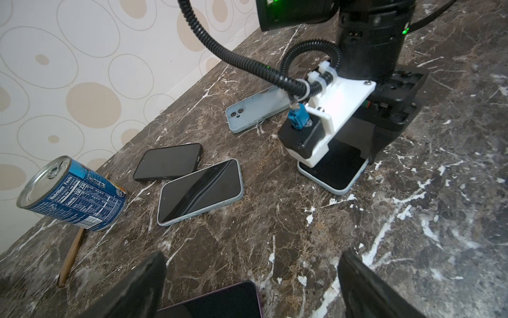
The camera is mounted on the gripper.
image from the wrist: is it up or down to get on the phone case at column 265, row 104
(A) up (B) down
(A)
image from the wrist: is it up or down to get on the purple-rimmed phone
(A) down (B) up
(A)
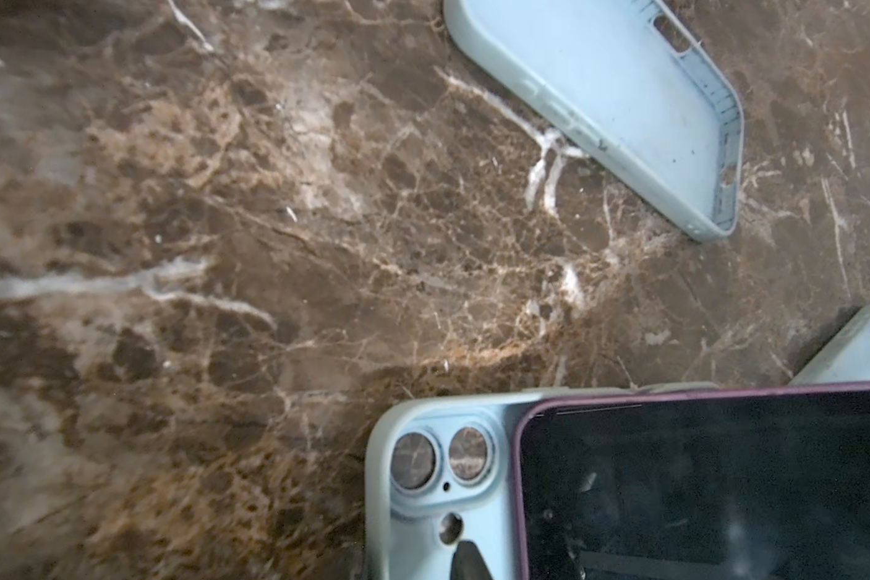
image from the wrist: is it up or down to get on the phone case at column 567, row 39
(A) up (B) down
(A)
